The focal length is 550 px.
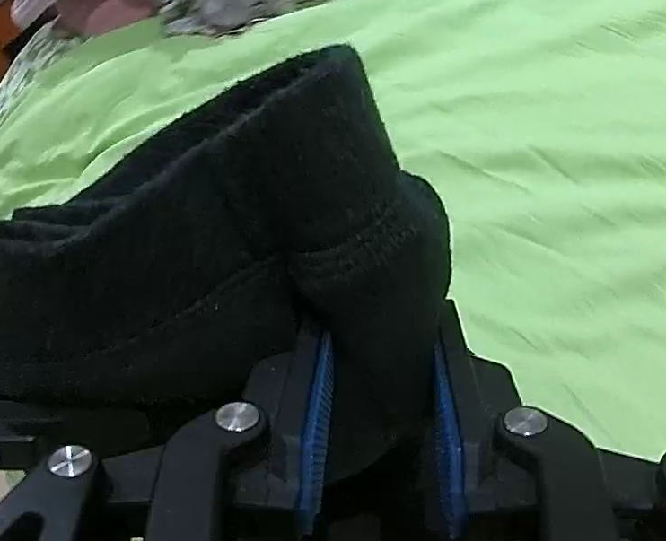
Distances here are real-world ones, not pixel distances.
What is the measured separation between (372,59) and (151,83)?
226 millimetres

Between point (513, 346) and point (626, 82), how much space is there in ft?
0.574

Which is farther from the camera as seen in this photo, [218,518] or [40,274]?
[40,274]

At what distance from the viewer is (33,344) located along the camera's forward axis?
112mm

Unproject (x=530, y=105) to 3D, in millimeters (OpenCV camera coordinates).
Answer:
(119, -97, 309)

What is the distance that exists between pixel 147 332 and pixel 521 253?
0.203 meters

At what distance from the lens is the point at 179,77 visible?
0.487m

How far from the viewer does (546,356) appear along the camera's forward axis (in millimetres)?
233

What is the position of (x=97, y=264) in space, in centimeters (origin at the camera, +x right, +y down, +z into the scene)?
(-4.6, 0.0, 10.3)

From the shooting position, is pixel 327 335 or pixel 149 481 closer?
pixel 149 481

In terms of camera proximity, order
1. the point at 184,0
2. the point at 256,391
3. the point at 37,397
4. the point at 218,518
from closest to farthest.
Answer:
the point at 218,518, the point at 256,391, the point at 37,397, the point at 184,0

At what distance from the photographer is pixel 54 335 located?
0.363 feet

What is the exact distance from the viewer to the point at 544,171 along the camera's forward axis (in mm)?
281

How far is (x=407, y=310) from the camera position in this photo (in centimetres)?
10.7

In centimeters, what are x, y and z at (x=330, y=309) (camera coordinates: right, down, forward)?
(0.0, 0.7, 10.5)

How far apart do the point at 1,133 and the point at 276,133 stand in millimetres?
540

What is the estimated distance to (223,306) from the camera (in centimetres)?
10.9

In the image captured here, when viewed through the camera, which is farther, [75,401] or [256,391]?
[75,401]

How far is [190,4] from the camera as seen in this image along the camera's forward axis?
534mm

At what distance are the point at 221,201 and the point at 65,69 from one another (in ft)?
1.711

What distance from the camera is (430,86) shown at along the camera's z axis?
359mm

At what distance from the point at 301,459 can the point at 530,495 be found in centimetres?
3.2

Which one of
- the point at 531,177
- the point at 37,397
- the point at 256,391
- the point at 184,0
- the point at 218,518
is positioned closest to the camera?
the point at 218,518
